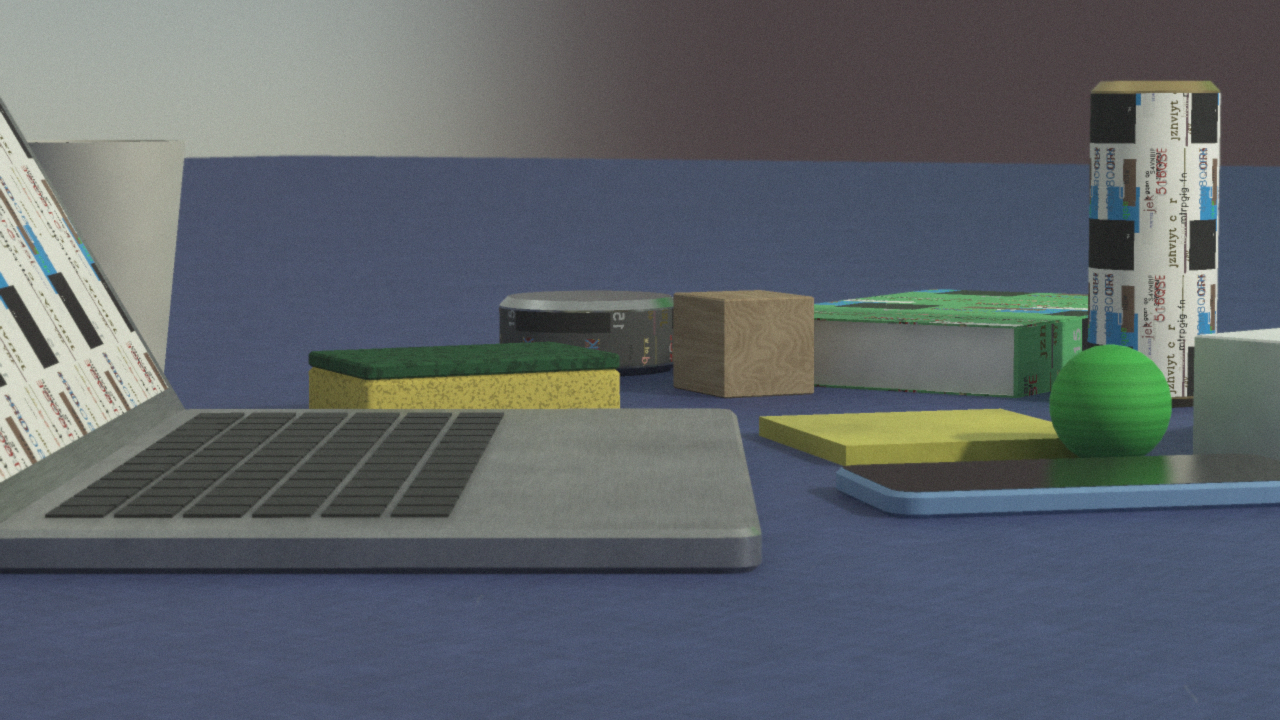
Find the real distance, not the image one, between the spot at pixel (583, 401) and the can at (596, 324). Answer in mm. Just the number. 179
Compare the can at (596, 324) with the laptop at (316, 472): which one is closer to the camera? laptop
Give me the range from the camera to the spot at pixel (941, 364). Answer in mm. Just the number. 1247
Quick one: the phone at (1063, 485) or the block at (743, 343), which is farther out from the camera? block
